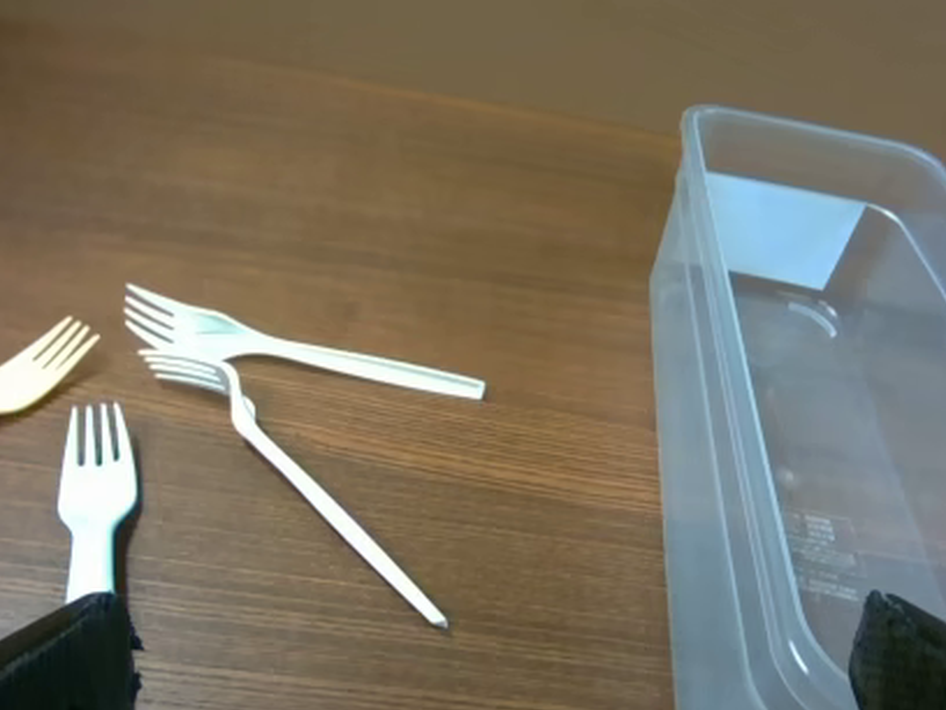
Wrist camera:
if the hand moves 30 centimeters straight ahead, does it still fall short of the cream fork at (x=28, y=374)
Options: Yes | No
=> No
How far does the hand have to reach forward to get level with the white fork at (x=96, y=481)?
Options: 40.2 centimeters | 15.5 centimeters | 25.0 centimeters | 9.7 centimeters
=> 15.5 centimeters
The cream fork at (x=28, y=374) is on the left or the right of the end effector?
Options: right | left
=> left
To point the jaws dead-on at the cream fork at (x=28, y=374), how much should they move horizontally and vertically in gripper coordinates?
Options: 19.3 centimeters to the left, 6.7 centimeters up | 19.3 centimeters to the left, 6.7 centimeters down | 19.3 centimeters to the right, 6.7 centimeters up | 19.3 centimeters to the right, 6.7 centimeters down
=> 19.3 centimeters to the left, 6.7 centimeters down
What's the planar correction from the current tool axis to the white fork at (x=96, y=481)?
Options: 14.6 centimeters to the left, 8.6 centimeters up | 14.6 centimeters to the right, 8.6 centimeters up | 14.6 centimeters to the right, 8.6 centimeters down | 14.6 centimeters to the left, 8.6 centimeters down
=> 14.6 centimeters to the left, 8.6 centimeters down
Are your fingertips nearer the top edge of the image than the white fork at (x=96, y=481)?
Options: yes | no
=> no
